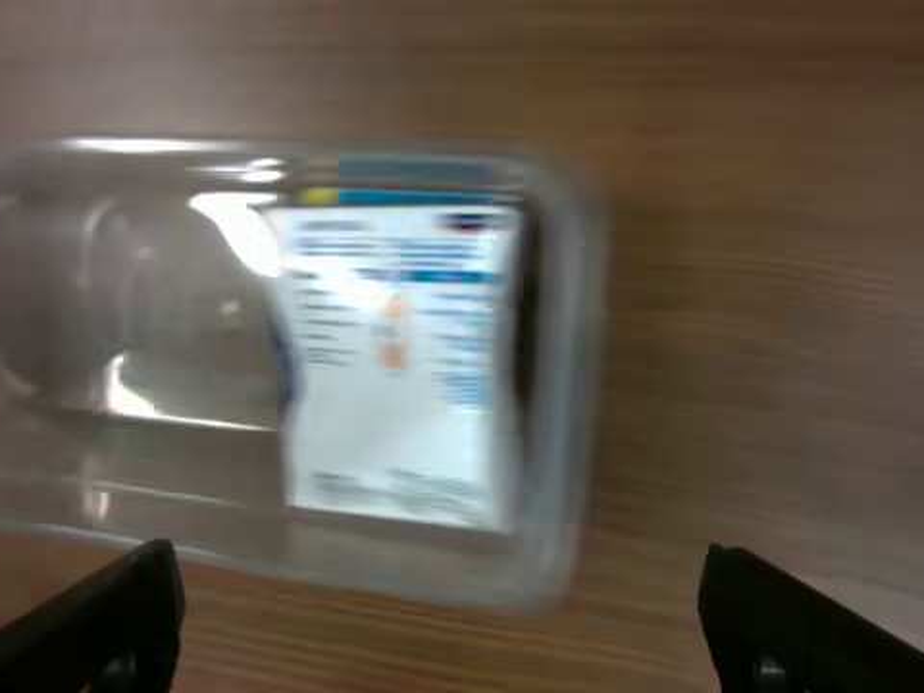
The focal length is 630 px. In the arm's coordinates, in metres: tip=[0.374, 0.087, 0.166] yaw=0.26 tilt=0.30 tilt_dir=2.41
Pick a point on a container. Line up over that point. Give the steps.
Container: at (79, 345)
Going straight down, the gripper lands at: (514, 395)
Offset right in the picture: about -0.227 m
Offset up in the picture: about -0.006 m (measured in the arm's xy plane; from this camera angle, the point appears above the landing spot)
Picture right, in the arm's axes = (cos(yaw), sin(yaw)) = (cos(0.26), sin(0.26)) = (0.966, 0.257)
Picture up, in the arm's axes = (-sin(yaw), cos(yaw)) = (-0.257, 0.966)
Move = offset right * picture right + offset up * picture up = -0.227 * (0.966, 0.257) + (-0.006) * (-0.257, 0.966) = (-0.218, -0.064) m
Goal = tip + move = (0.374, 0.087) + (-0.218, -0.064) = (0.156, 0.023) m
Length of the move = sqrt((-0.218)^2 + (-0.064)^2) = 0.227 m
Lined up before the move (within 0.02 m)? 0.227 >= 0.02, so no
